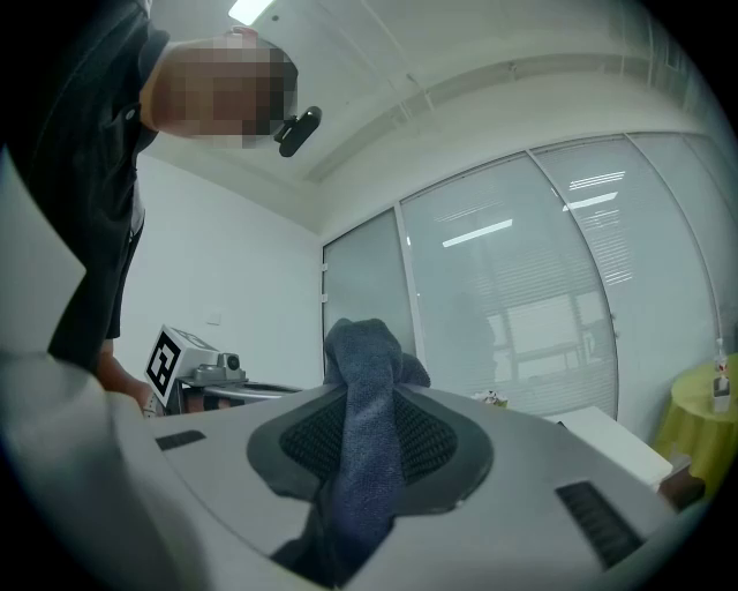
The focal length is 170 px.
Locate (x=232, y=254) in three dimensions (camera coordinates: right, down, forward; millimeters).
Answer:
(-1077, -331, 1111)

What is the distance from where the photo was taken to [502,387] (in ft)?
2.40

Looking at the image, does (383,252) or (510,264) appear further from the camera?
(383,252)

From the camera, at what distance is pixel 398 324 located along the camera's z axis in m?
1.16

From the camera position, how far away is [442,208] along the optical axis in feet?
3.67

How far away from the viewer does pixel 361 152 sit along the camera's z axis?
1785 millimetres

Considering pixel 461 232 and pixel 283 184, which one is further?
pixel 283 184

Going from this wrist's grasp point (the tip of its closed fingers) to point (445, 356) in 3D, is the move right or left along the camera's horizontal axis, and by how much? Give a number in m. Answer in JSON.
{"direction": "right", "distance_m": 0.436}

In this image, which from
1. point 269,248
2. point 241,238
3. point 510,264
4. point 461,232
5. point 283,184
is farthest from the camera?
point 283,184

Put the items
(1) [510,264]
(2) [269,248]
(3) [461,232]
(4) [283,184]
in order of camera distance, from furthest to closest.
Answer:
(4) [283,184]
(2) [269,248]
(3) [461,232]
(1) [510,264]

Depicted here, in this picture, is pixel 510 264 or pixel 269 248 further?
pixel 269 248

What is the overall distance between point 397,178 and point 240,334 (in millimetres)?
1802

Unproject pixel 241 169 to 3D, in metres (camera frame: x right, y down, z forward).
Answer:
(-1.297, -1.276, 1.252)

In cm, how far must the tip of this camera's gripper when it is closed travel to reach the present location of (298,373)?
147.7

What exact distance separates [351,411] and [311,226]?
203.2 cm

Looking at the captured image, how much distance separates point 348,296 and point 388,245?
0.54 m

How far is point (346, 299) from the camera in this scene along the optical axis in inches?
58.97

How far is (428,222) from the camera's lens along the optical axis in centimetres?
116.4

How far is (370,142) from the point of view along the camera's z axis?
1.67 m

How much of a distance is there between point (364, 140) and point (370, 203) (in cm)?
97.5

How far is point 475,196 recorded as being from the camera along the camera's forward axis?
3.234 feet

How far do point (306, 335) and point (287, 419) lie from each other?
154.0cm

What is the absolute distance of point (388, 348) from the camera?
0.10 meters

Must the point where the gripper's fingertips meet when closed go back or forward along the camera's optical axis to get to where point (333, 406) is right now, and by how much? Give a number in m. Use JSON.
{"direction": "back", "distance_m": 0.027}

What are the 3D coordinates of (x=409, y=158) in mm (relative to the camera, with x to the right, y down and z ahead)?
(350, -1282, 1340)

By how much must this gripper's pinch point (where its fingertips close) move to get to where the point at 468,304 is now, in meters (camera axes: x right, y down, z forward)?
(0.561, -0.015, 0.816)

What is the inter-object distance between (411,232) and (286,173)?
1680mm
